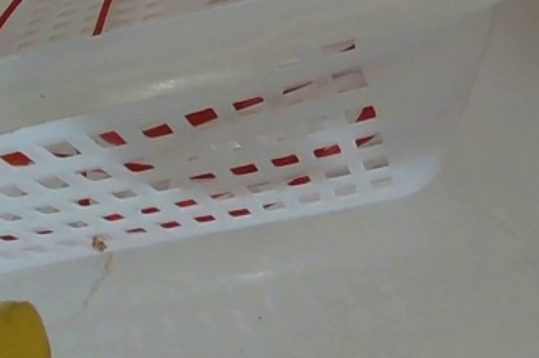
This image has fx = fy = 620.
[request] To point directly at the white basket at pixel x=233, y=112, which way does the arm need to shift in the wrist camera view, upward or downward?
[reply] up
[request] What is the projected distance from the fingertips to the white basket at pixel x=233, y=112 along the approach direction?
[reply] approximately 0.04 metres
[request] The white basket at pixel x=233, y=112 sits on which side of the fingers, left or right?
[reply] left
